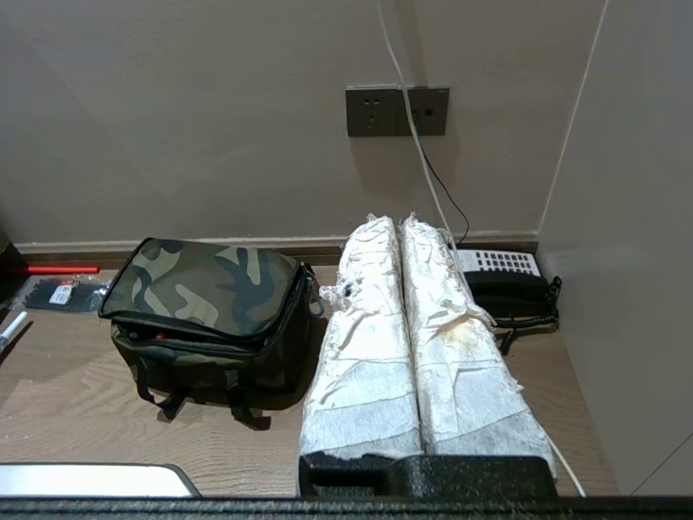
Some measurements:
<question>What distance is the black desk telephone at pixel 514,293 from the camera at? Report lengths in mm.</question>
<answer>901mm</answer>
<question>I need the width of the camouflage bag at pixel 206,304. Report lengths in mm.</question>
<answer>319mm</answer>
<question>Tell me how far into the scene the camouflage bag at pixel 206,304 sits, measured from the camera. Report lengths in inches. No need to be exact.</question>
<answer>30in</answer>
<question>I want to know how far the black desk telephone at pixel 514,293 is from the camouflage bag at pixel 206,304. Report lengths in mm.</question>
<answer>566mm</answer>
